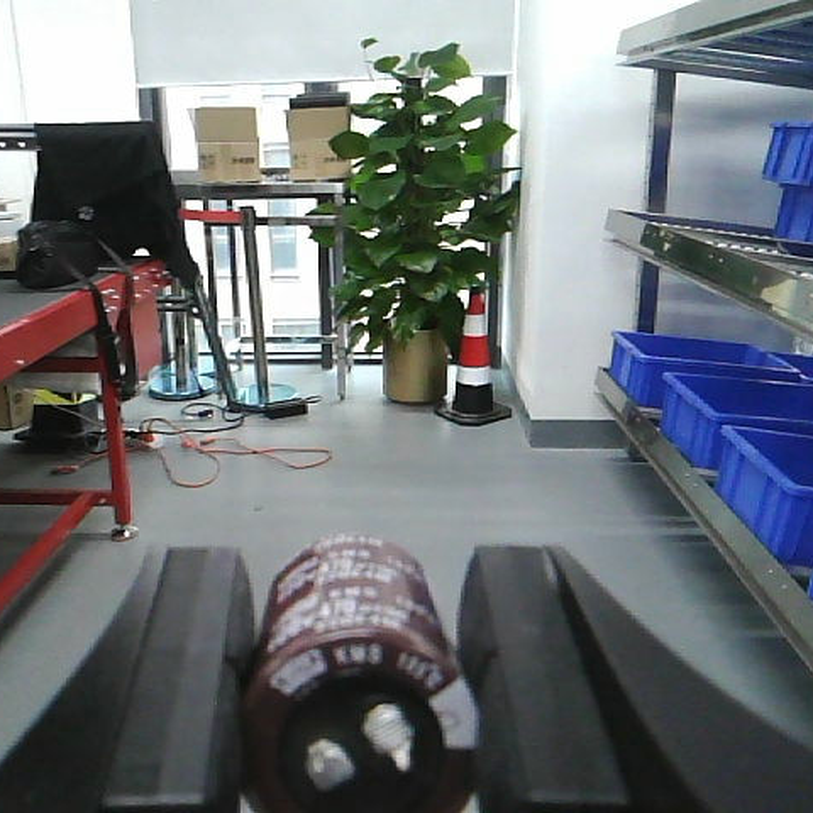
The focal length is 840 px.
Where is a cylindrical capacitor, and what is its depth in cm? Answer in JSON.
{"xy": [358, 707], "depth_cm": 9.5}
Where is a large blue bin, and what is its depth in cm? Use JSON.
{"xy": [779, 478], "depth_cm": 158.0}
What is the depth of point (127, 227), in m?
2.533
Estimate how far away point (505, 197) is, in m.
3.104
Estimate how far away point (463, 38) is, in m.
3.221
